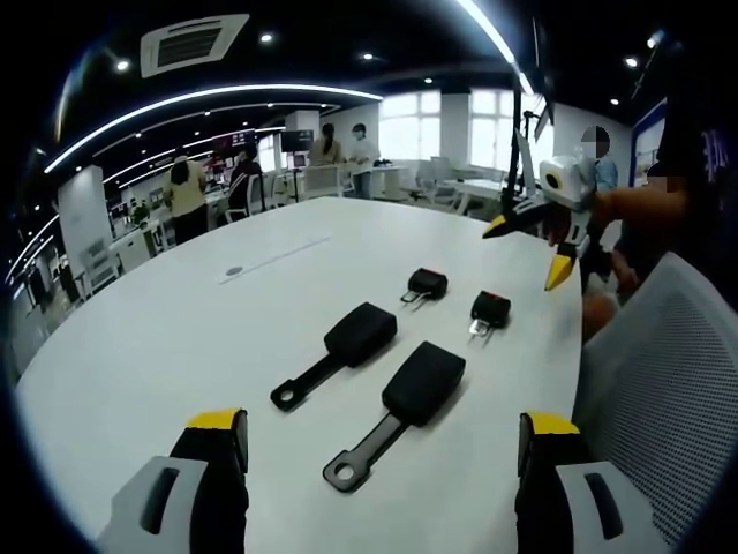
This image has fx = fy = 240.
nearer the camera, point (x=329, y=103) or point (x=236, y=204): point (x=236, y=204)
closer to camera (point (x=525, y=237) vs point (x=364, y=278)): point (x=364, y=278)
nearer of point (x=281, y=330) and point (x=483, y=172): point (x=281, y=330)
